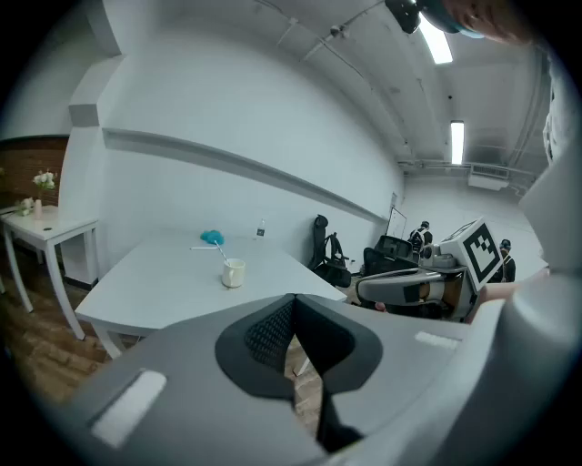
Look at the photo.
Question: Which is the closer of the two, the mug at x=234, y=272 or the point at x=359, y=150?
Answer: The mug at x=234, y=272

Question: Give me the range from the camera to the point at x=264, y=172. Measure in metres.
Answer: Approx. 1.35 m

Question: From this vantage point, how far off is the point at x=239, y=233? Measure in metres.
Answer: Approx. 1.35 m

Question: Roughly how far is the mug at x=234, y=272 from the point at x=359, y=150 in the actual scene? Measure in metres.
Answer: Approx. 2.44 m

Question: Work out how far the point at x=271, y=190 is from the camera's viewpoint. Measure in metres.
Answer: Approx. 1.44 m

